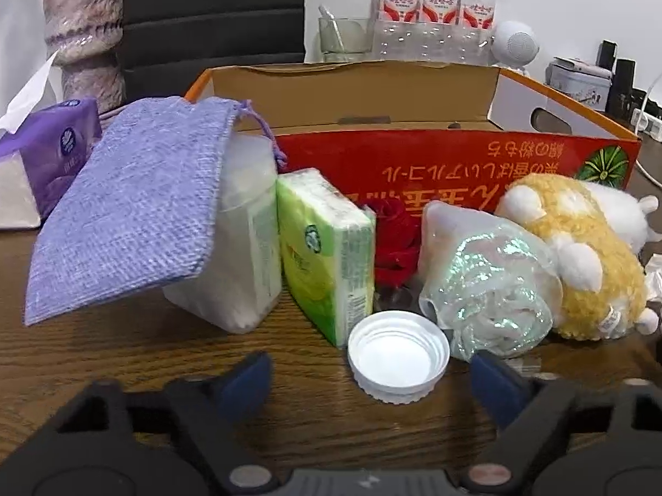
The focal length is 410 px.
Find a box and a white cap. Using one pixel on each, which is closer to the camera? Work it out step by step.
Box: at (417, 132), depth ≈ 21.1 cm
White cap: at (399, 352), depth ≈ 15.7 cm
Compare the depths: 15.7 < 21.1
Closer to the camera: white cap
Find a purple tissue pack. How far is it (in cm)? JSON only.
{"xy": [39, 171], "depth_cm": 22.8}
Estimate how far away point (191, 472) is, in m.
0.057
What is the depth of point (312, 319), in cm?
18.3
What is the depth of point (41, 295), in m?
0.115
